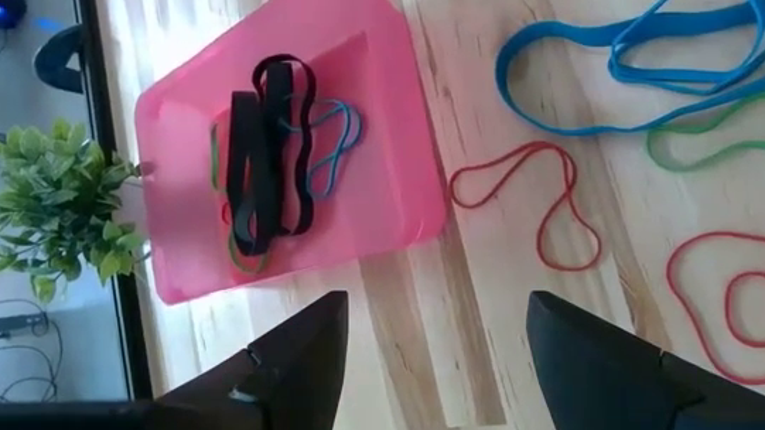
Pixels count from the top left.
(1) How long is the black strap at pixel (263,106) please, in millimetres?
Solution: 151 mm
(2) From the camera, how far is the black strap at pixel (263,106), in millimetres?
Solution: 371 mm
(3) Distance of the pink bin at pixel (328,21) relative to the black strap at pixel (263,106), in millimetres?
Solution: 87 mm
